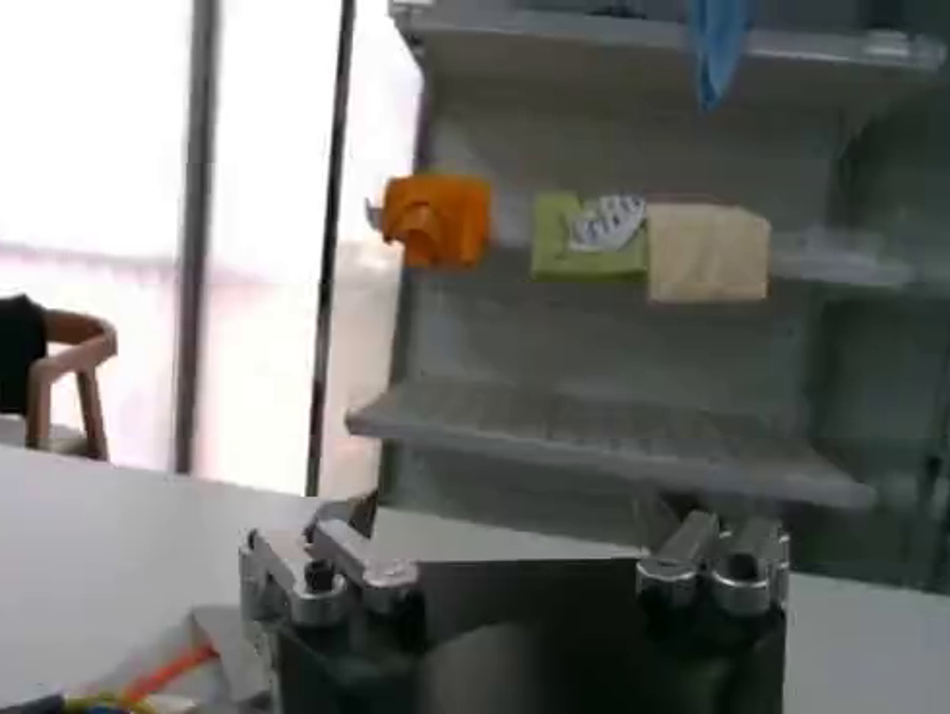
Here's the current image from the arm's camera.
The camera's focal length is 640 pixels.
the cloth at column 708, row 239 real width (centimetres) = 18.8
